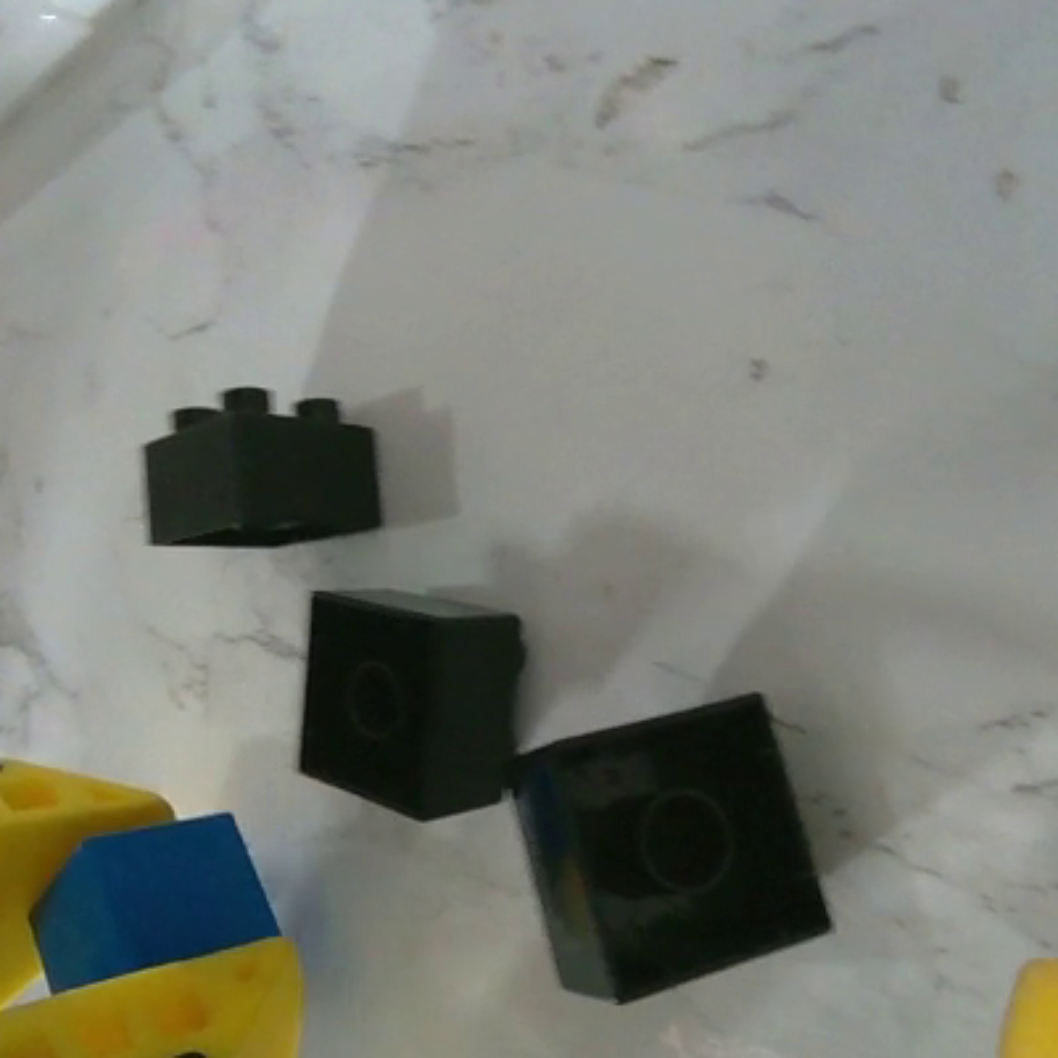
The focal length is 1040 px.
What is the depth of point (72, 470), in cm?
27.5
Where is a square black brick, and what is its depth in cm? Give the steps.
Position in the image: (674, 864)
Opposite edges: (536, 888), (794, 812)
Size in the image = √((794 - 536)² + (888 - 812)²) = 269 px
Actual size ≈ 3.4 cm
Distance = focal length · actual size / size in the image = 1040 · 3.4 / 269 = 13.1 cm
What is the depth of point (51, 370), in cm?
28.1
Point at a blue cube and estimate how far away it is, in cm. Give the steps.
Position in the image: (151, 895)
Opposite edges: (32, 925), (255, 870)
Size in the image = √((255 - 32)² + (925 - 870)²) = 230 px
Actual size ≈ 4.4 cm
Distance = focal length · actual size / size in the image = 1040 · 4.4 / 230 = 19.9 cm
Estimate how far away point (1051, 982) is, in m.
0.087
